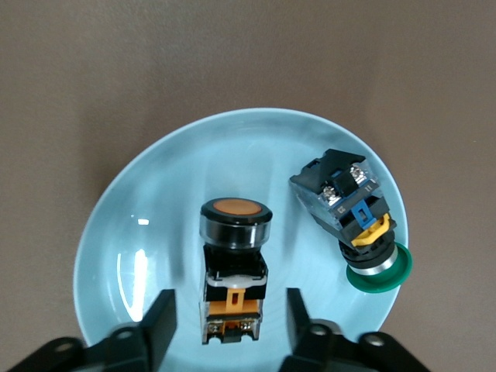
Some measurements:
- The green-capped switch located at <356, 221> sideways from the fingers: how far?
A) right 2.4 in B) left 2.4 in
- A) right 2.4 in
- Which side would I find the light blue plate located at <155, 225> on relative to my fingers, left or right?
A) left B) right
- A) left
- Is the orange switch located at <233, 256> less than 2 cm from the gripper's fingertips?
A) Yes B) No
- B) No
